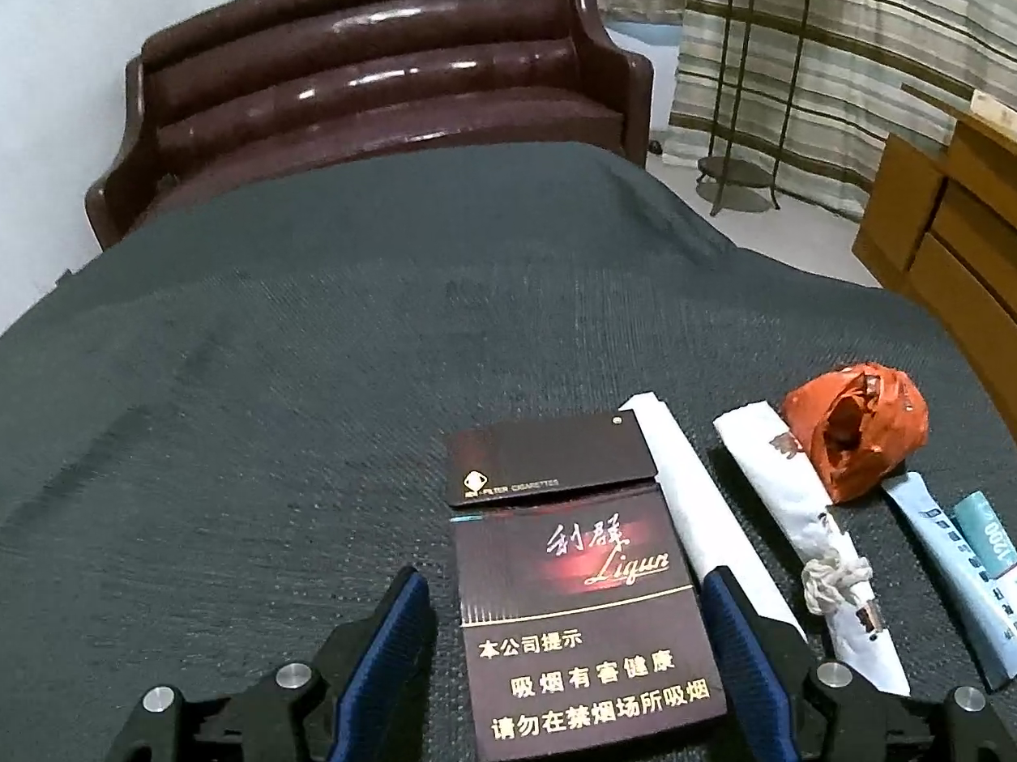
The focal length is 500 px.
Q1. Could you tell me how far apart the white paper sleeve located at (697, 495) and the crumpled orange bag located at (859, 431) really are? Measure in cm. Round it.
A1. around 6 cm

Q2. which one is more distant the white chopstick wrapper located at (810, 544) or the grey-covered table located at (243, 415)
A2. the grey-covered table

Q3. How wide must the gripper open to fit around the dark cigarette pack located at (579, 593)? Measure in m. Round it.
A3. around 0.05 m

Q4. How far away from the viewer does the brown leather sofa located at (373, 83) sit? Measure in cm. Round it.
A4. around 133 cm

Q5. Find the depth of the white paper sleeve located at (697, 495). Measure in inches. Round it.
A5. around 6 in

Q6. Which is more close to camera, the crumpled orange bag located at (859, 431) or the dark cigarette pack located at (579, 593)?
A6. the dark cigarette pack

